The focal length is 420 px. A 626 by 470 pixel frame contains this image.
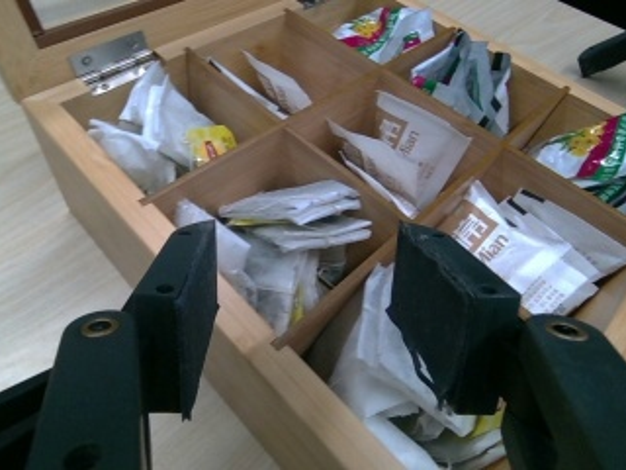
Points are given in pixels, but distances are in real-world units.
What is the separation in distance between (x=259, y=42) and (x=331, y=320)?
16.5 centimetres

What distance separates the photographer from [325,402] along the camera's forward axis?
4.66 inches

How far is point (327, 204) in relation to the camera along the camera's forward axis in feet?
0.508

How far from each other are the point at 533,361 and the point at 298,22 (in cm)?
22.1

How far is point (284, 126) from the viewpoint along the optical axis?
182mm

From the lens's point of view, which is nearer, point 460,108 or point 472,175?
point 472,175

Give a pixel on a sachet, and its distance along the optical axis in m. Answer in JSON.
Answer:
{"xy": [298, 206], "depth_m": 0.142}

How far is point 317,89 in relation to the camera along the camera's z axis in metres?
0.248

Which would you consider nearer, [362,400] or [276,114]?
[362,400]

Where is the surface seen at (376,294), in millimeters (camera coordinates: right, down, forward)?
(21, 20, 148)

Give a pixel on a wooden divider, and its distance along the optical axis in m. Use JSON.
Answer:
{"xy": [347, 298], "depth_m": 0.149}

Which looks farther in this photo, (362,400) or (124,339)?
(362,400)

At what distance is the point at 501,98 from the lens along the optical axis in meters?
0.235

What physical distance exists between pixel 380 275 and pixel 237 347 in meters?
0.056

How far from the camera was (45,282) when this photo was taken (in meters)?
0.199

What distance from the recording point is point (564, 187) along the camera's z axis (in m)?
0.188

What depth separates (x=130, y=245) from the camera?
156 millimetres

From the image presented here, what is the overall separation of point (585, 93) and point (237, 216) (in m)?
0.197

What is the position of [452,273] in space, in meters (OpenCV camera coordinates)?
(0.026, 0.007, 0.083)
